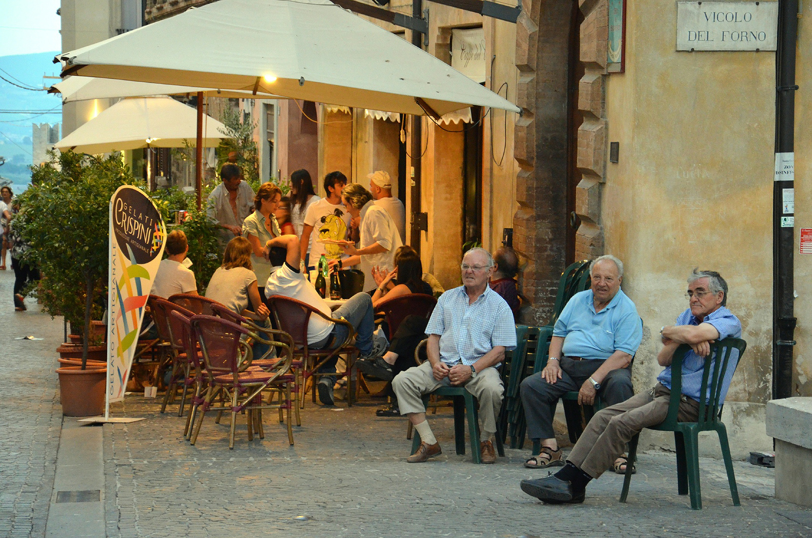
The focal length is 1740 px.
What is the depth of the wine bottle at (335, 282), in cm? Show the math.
Edges: (335, 268), (335, 299)
Physical size ≈ 28.7 cm
Apparent size = 299 − 268 = 31 px
Distance from the camera = focal length × physical size / apparent size = 1740 × 28.7 / 31 = 1610.9 cm
